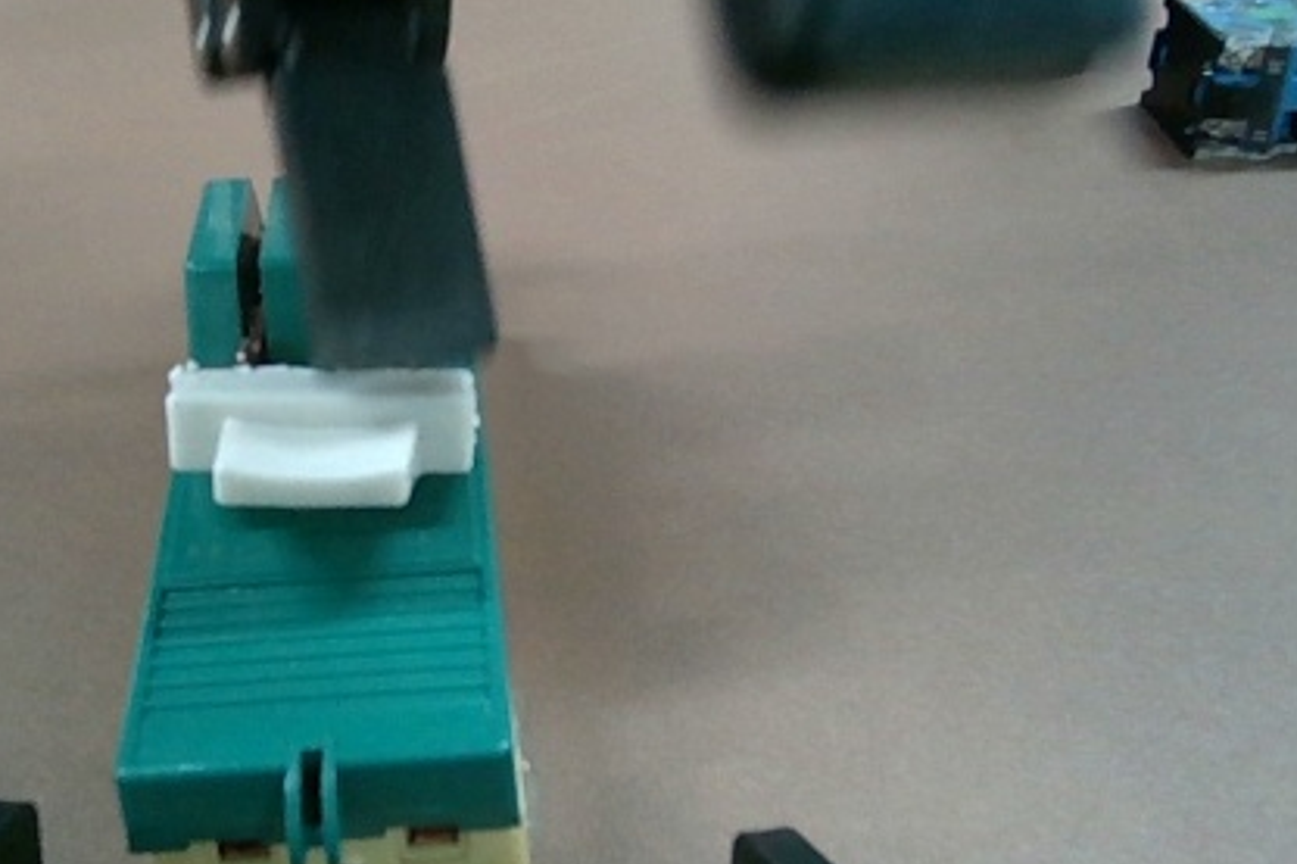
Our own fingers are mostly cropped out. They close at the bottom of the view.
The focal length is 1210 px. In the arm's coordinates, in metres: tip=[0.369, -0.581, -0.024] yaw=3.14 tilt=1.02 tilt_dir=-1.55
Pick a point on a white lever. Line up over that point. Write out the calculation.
White lever: at (319, 435)
Spot straight below the gripper: (395, 860)
Error right in the image ~ -0.005 m
Error up in the image ~ 0.020 m
Image right, in the arm's axes = (cos(yaw), sin(yaw)) = (cos(3.14), sin(3.14)) = (-1.000, 0.002)
Image up, in the arm's axes = (-sin(yaw), cos(yaw)) = (-0.002, -1.000)
Move = error right * image right + error up * image up = -0.005 * (-1.000, 0.002) + 0.020 * (-0.002, -1.000) = (0.005, -0.020) m
Target = tip + move = (0.369, -0.581) + (0.005, -0.020) = (0.374, -0.601) m
Length of the move = sqrt(0.005**2 + (-0.020)**2) = 0.021 m
Lined up already (within 0.02 m)? 0.021 >= 0.02, so no
